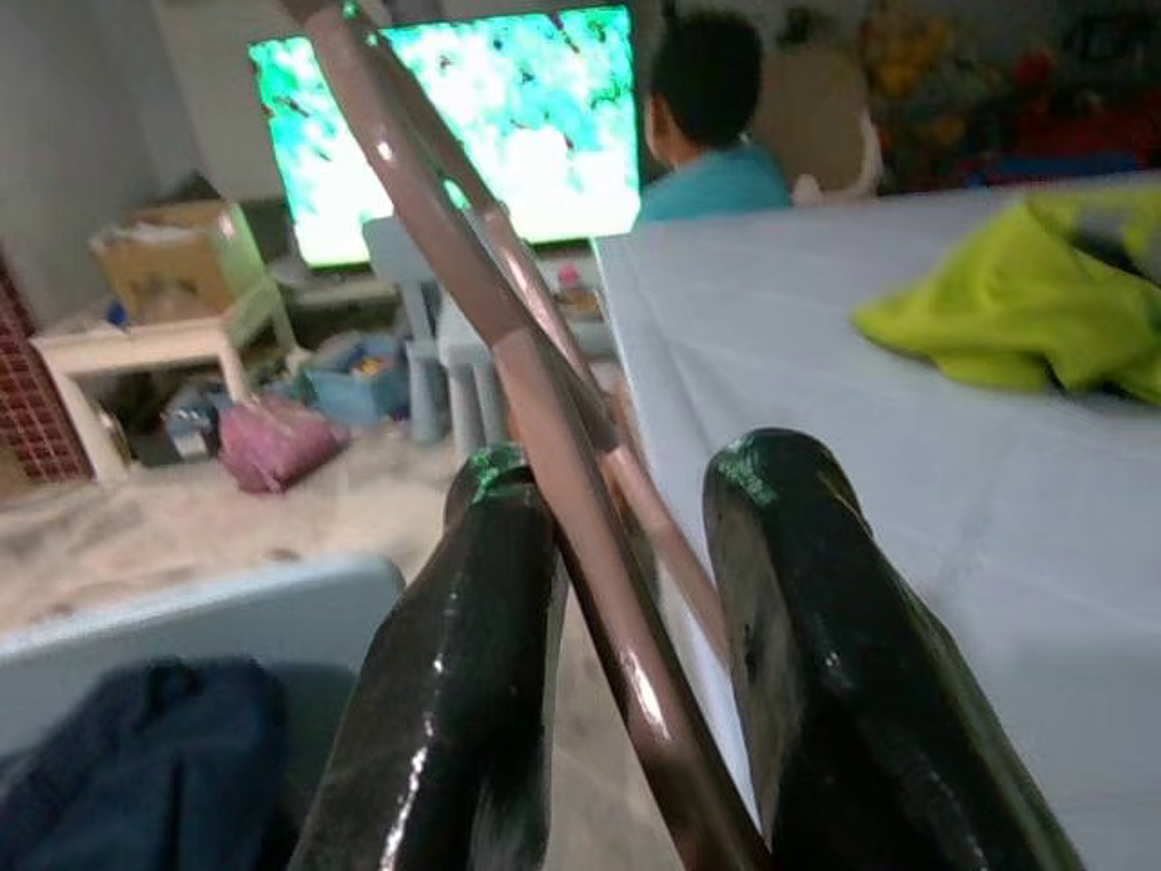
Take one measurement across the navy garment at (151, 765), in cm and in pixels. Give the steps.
Real size ≈ 13.0 cm
Endpoints: (20, 765), (283, 765)
Size in pixels = 283 - 20 = 263 px
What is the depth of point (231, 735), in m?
0.353
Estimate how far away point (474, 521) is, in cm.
7.6
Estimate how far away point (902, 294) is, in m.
0.437
